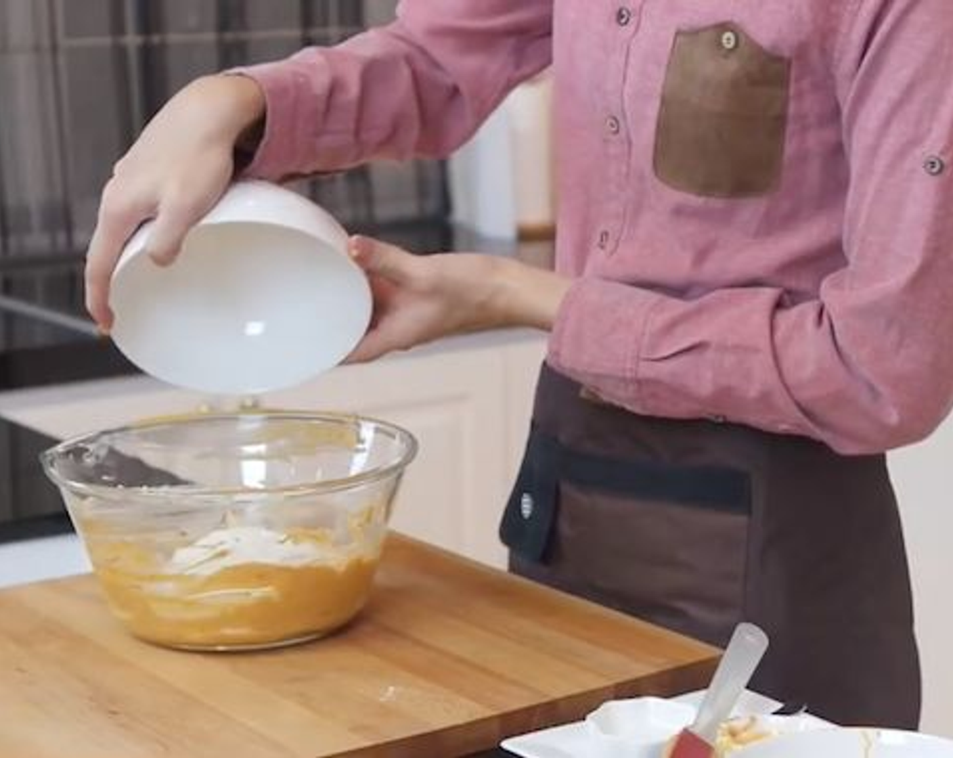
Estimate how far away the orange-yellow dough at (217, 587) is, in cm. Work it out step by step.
Endpoints: (98, 584), (374, 584)
Real span ~ 18.7 cm
Span in the image = 374 - 98 = 276 px
Focal length ~ 2750 px
Depth = focal length * real span / span in the image = 2750 * 18.7 / 276 = 186.3 cm
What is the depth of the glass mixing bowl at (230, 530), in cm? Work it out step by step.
Endpoints: (42, 462), (417, 447)
Real span ~ 25.5 cm
Span in the image = sqrt((417 - 42)**2 + (462 - 447)**2) = 375 px
Depth = focal length * real span / span in the image = 2750 * 25.5 / 375 = 187.0 cm
